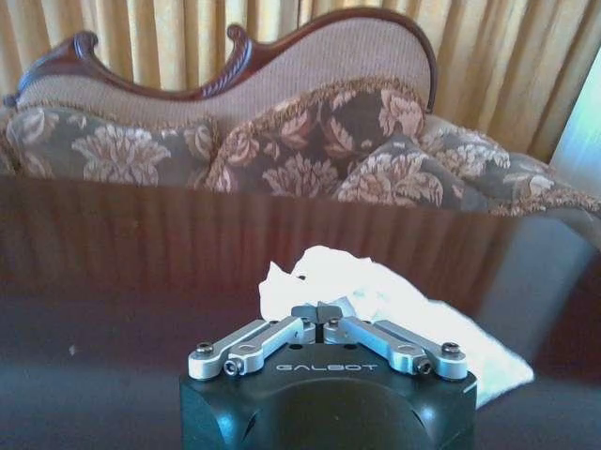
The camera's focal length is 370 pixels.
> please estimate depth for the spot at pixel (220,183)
129 centimetres.
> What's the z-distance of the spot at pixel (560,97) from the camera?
203 centimetres.
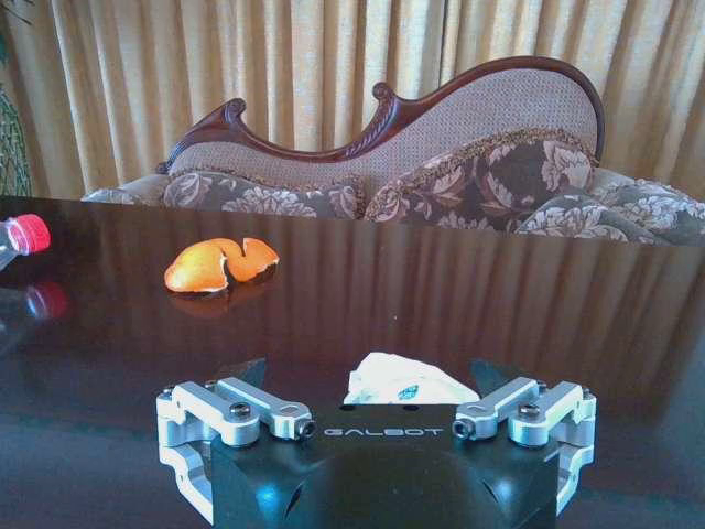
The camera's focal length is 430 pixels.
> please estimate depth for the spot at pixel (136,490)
19 centimetres.
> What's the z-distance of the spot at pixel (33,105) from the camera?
225 centimetres.
